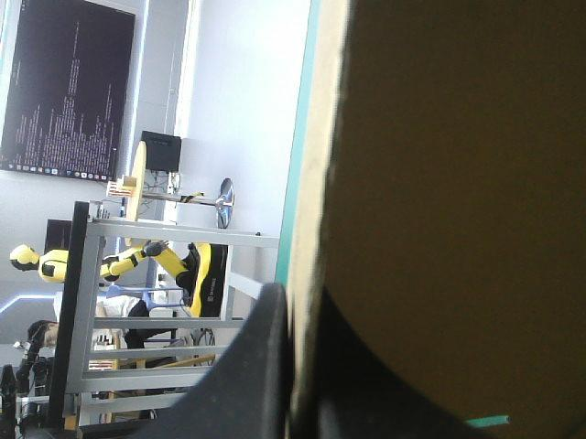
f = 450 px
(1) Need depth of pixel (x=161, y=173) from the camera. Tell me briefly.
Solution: Estimated at 5.34 m.
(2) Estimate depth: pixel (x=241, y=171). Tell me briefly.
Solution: Looks like 3.35 m.
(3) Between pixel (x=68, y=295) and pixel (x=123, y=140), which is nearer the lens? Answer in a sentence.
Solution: That would be pixel (x=68, y=295).
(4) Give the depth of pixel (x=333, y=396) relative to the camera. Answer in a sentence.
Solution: That's 0.07 m.
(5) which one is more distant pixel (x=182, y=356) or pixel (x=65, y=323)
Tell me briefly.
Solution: Farther: pixel (x=182, y=356)
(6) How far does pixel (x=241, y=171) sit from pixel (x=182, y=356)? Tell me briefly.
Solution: 1.36 m or so.
